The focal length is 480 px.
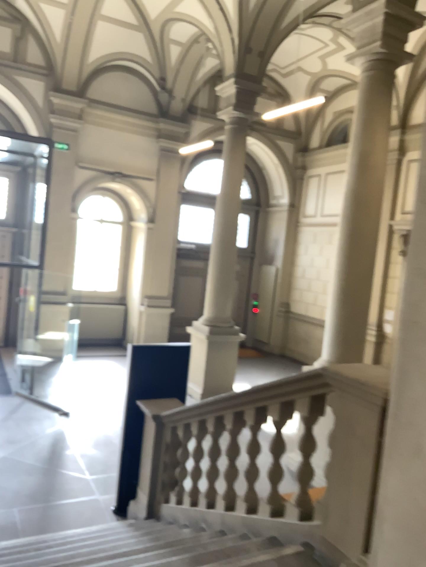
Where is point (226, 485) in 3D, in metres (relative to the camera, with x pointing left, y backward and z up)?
(-0.11, -3.63, -1.58)

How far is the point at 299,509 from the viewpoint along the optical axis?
2.85 metres

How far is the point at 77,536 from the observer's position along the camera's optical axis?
3705mm

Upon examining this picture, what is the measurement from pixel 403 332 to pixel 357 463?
2.90 feet

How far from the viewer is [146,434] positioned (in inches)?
188

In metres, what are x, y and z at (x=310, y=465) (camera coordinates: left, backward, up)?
(-0.57, -2.77, -1.09)

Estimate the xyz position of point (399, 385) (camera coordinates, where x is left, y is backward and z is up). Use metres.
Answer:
(-0.71, -1.82, -0.41)

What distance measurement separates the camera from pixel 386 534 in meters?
1.84

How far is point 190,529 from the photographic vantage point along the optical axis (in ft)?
11.3

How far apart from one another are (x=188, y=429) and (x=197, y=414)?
0.29m

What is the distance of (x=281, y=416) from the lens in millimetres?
3141

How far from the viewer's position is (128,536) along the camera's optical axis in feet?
11.7

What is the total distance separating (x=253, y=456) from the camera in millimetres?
3391

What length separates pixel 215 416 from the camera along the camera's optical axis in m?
3.72
